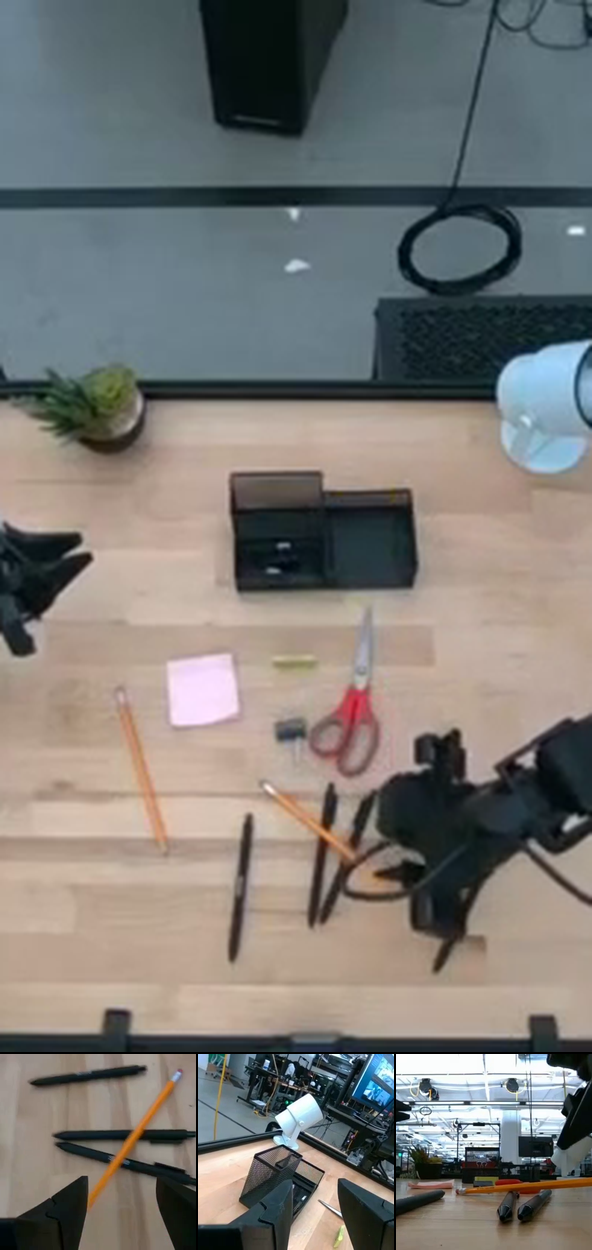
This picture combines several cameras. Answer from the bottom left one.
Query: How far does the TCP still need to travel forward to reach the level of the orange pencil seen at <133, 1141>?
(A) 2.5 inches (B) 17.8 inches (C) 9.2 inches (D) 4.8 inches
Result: A
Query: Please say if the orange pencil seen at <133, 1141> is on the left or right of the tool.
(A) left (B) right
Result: B
